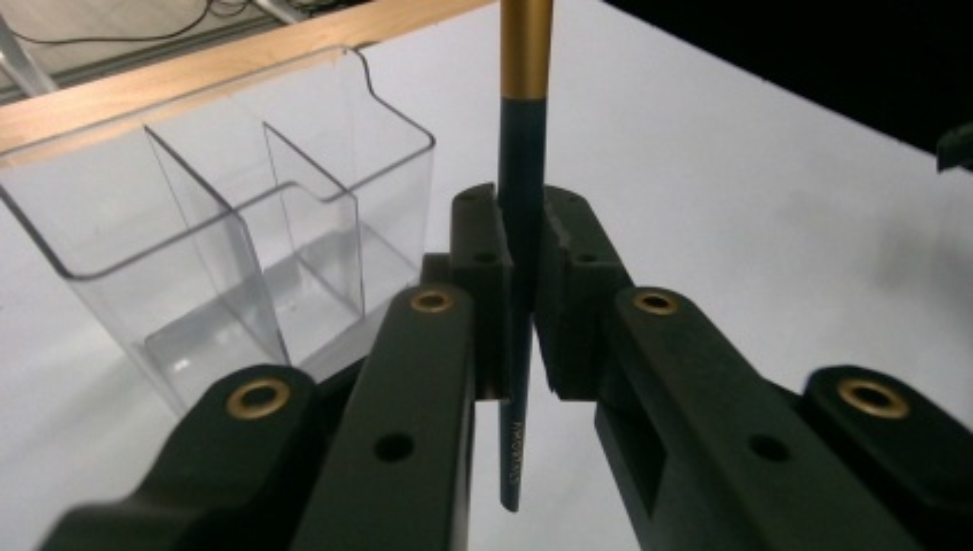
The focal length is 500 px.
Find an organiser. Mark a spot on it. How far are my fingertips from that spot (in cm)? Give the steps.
Where the fingertips would meet: at (508, 254), depth ≈ 10.8 cm
Organiser: at (262, 175), depth ≈ 21.8 cm
Ahead = object depth - fingertip depth = 21.8 - 10.8 = 11.0 cm
Right of the fingertips ≈ -10.3 cm
Down from the fingertips ≈ -3.9 cm
Distance = √(ahead² + right² + down²) = √(11.0² + (-10.3)² + (-3.9)²) = 15.6 cm
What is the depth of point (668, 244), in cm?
31.0
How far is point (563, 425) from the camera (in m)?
0.224
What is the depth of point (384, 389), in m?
0.061
